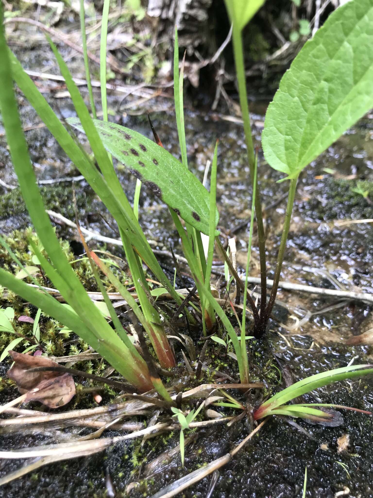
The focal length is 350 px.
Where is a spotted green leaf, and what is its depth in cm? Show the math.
Pixel: (157, 171)
Edge pixels: (72, 117), (217, 232)
Apparent size = sqrt((217 - 72)^2 + (232 - 117)^2) = 185 px
Real size: about 6.2 cm
Distance from the camera = focal length * real size / apparent size = 350 * 6.2 / 185 = 11.7 cm
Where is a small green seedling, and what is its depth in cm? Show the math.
Pixel: (185, 424)
Edge pixels: (182, 465), (203, 401)
Apparent size = sqrt((203 - 182)^2 + (465 - 401)^2) = 67 px
Real size: about 2.3 cm
Distance from the camera = focal length * real size / apparent size = 350 * 2.3 / 67 = 12.0 cm
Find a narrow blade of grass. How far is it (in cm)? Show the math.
Pixel: (91, 174)
Edge pixels: (8, 53), (193, 322)
Apparent size = sqrt((193 - 8)^2 + (322 - 53)^2) = 326 px
Real size: about 10.4 cm
Distance from the camera = focal length * real size / apparent size = 350 * 10.4 / 326 = 11.2 cm
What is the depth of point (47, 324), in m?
0.163
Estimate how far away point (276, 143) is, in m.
0.121
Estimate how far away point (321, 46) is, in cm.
10.6
